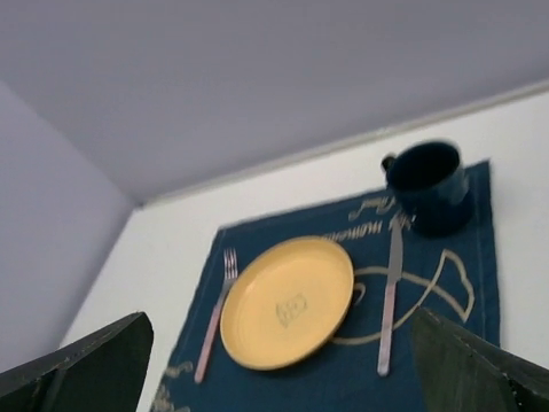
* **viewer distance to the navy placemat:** 49.7 cm
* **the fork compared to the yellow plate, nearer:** the yellow plate
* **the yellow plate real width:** 19.9 cm
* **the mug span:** 11.6 cm
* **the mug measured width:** 8.1 cm
